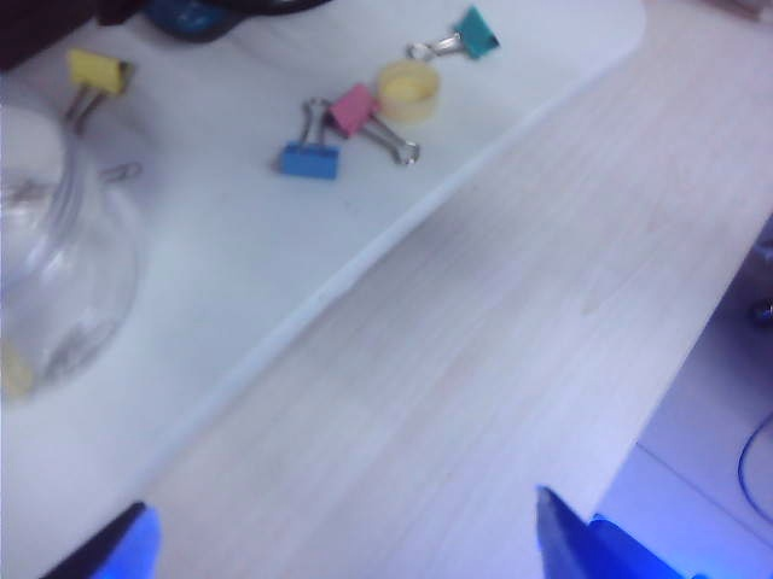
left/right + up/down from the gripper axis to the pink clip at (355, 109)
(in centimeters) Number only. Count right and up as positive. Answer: (-1.3, 2.6)
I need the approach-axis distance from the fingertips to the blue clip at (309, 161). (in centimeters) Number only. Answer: 18.8
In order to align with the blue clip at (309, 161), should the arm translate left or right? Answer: left
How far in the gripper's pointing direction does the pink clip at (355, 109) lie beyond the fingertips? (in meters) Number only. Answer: 0.217
